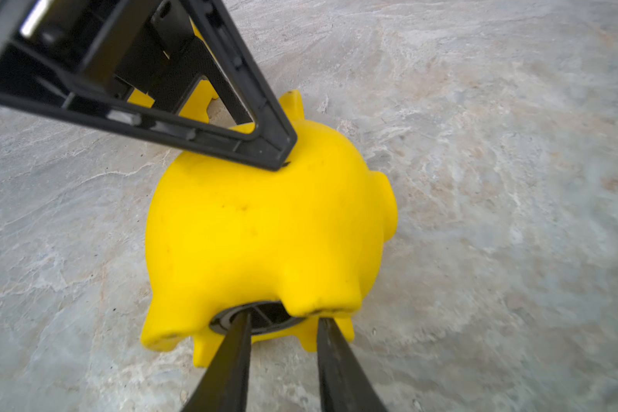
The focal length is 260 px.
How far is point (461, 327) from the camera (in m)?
0.146
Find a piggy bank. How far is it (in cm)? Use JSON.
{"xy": [265, 241], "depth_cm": 8.8}
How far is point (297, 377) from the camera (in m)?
0.143
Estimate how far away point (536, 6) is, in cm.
30.9
